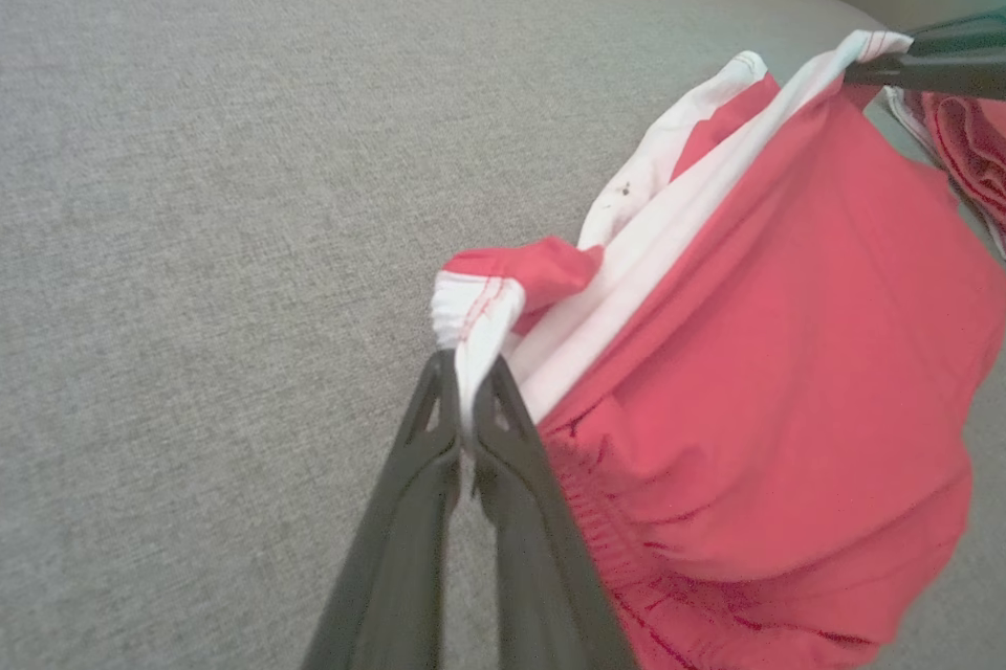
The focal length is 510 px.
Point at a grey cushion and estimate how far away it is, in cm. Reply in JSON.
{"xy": [154, 163], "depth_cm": 15.1}
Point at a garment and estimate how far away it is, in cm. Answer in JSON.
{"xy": [750, 341], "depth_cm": 14.0}
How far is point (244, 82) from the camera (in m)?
0.18
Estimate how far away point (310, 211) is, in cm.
15.7
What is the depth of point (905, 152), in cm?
31.1
